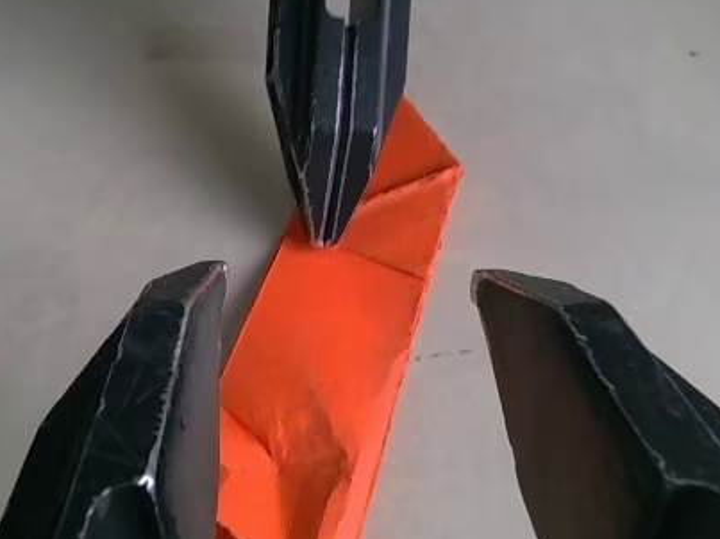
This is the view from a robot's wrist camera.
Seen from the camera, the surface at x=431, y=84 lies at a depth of 204 millimeters.
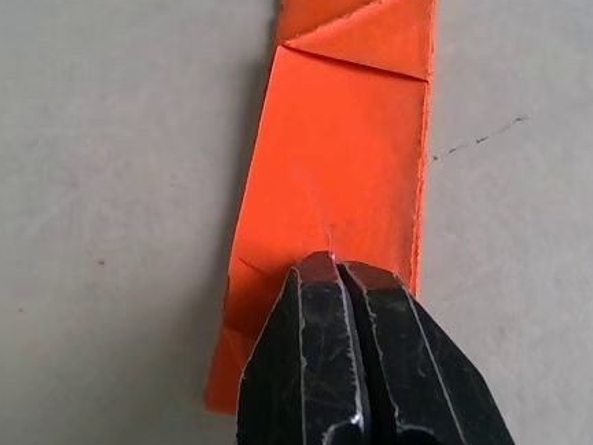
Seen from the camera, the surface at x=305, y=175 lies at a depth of 113 millimeters.
